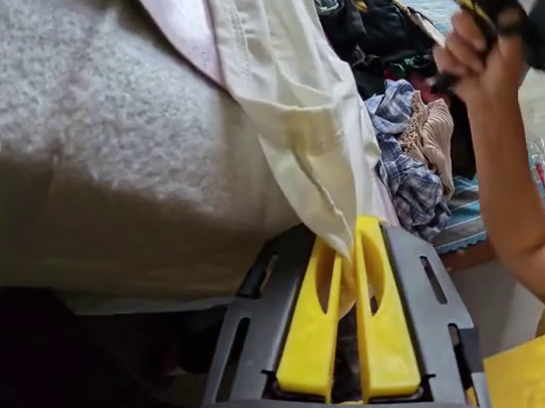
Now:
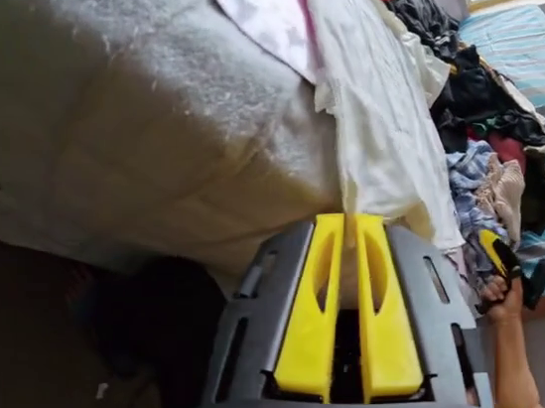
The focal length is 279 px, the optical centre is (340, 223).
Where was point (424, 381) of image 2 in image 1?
on the gripper
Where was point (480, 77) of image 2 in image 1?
[394, 15]
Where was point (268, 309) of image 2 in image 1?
on the gripper
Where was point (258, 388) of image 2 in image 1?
on the gripper
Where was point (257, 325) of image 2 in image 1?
on the gripper
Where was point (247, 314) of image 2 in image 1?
on the gripper
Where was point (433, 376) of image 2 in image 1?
on the gripper
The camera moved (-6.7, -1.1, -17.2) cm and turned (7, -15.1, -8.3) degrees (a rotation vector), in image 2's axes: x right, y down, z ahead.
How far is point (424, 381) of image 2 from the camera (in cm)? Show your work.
Same point in image 1: it moves with the camera, so can't triangulate
Depth by eye ≈ 6.4 cm
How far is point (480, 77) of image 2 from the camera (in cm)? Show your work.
Same point in image 1: (394, 15)
Lens distortion: too large to triangulate
Depth by eye ≈ 122.5 cm
